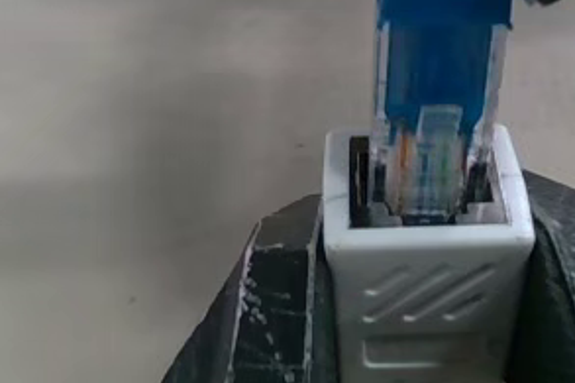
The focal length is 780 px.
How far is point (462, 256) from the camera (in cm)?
7.6
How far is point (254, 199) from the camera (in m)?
0.123
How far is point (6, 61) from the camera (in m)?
0.150
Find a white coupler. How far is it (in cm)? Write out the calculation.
Location: (424, 317)
Edge pixels: (333, 282), (525, 275)
Span in the image = √((525 − 333)² + (282 − 275)²) = 192 px
True span ≈ 1.9 cm
Depth = focal length × true span ÷ span in the image = 780 × 1.9 ÷ 192 = 7.7 cm
